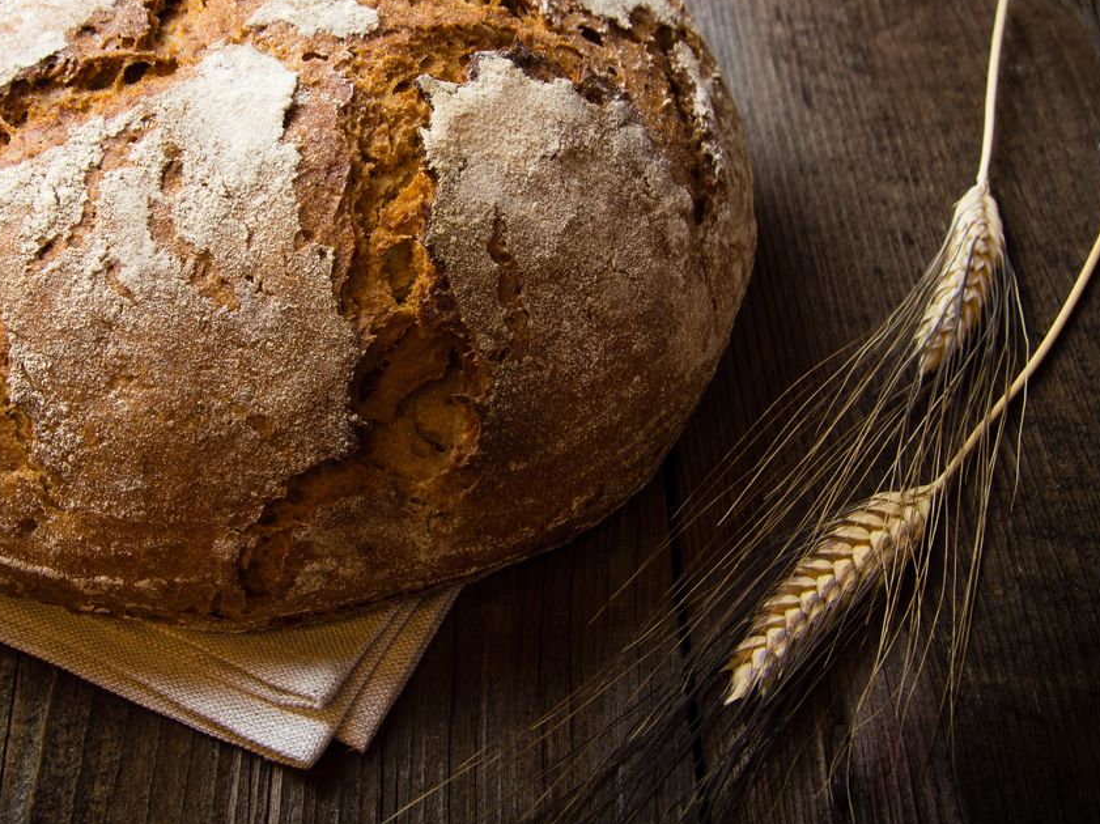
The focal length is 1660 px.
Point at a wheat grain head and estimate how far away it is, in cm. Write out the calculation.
Pixel: (829, 582)
Opposite edges: (725, 703), (937, 479)
Size in pixels = sqrt((937 - 725)^2 + (703 - 479)^2) = 308 px
Physical size: about 6.8 cm
Distance from the camera = focal length * physical size / size in pixels = 1660 * 6.8 / 308 = 36.6 cm
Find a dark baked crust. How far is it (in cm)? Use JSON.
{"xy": [223, 229], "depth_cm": 33.8}
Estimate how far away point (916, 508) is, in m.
0.38
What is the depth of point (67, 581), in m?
0.35
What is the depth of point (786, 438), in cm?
40.7
